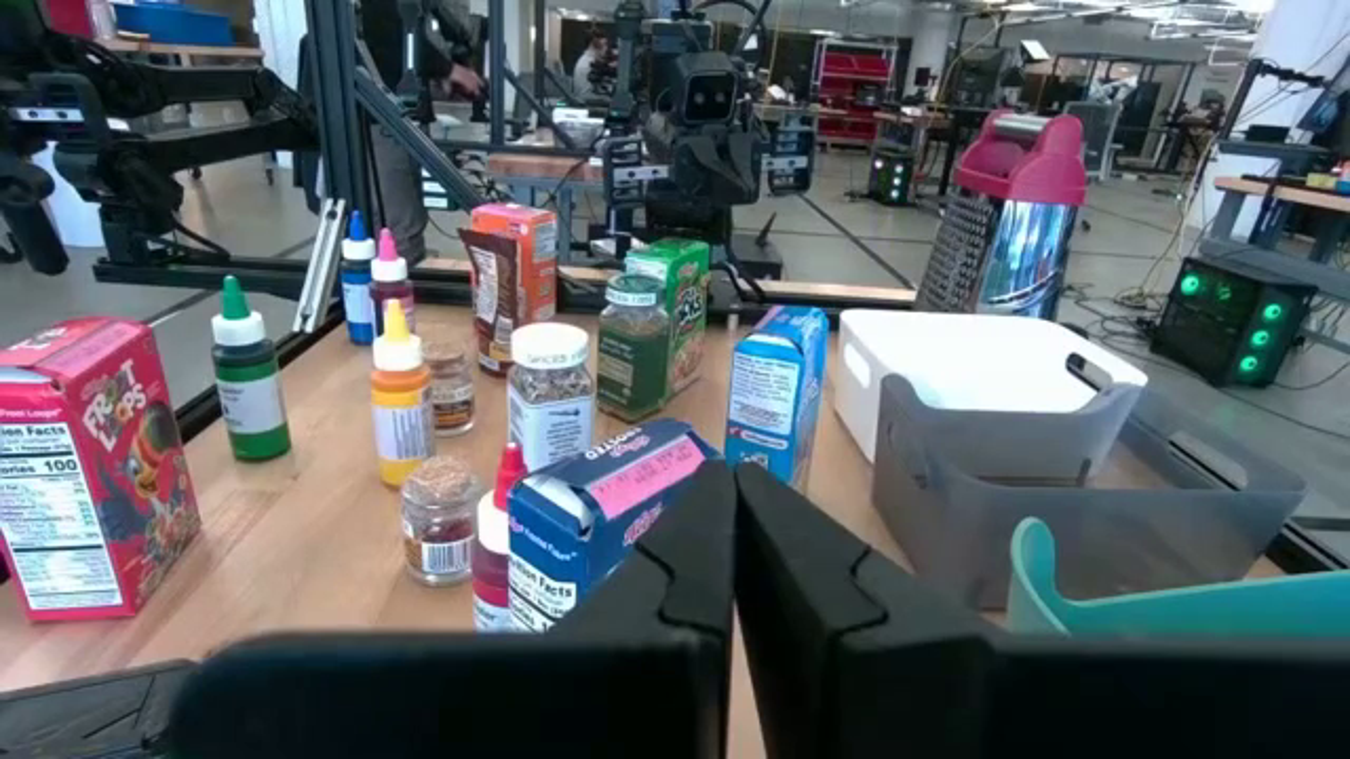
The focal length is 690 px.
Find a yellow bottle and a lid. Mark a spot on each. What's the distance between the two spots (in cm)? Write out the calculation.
Yellow bottle: pixel (401, 378), depth ~ 40.4 cm
Lid: pixel (551, 346), depth ~ 38.7 cm
Gap across the image ~ 9.3 cm
Depth gap = 40.4 - 38.7 = 1.7 cm
Total distance = sqrt(gap across the image**2 + depth gap**2) = sqrt(9.3**2 + 1.7**2) = 9.5 cm
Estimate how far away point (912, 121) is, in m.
4.388
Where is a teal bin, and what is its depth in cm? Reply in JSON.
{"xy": [1281, 608], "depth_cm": 29.1}
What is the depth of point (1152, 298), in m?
3.658
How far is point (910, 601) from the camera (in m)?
0.063
